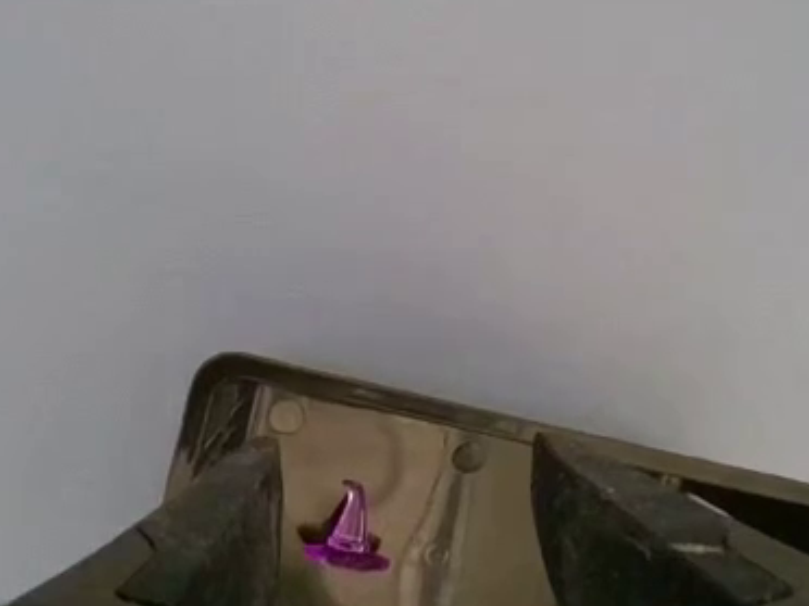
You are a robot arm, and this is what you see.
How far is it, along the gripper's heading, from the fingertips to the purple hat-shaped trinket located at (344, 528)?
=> ~66 mm
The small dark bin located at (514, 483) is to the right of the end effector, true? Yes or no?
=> yes
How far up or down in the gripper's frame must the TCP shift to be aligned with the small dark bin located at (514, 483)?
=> 44 mm down
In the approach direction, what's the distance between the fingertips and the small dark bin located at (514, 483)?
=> ~76 mm
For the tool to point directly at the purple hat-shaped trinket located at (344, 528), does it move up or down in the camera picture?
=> down
